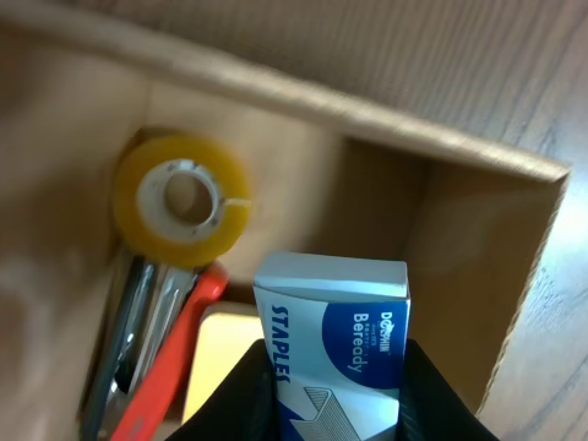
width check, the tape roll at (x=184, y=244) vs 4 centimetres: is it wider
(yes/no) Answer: Yes
